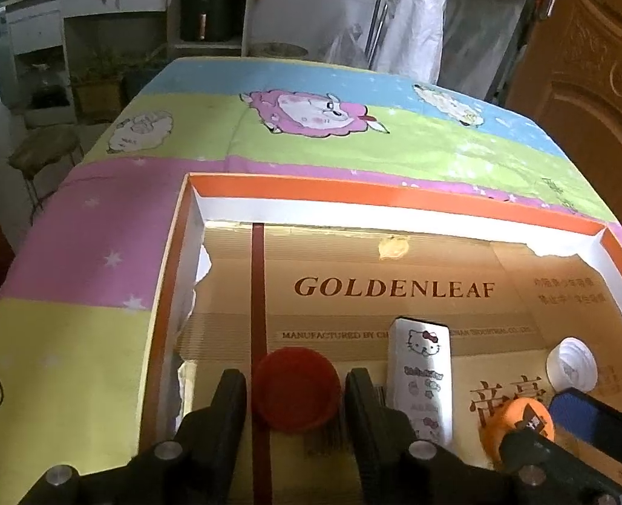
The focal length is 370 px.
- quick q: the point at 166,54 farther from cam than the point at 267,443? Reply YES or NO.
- YES
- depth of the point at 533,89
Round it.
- It's 33 inches away.
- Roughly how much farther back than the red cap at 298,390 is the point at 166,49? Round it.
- Around 50 inches, I think.
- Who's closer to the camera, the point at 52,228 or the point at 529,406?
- It's the point at 529,406.
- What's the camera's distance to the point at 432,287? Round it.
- 7 inches.
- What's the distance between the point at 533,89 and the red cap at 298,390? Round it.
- About 43 inches apart.
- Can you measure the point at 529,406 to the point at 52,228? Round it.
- About 10 inches, straight-line.
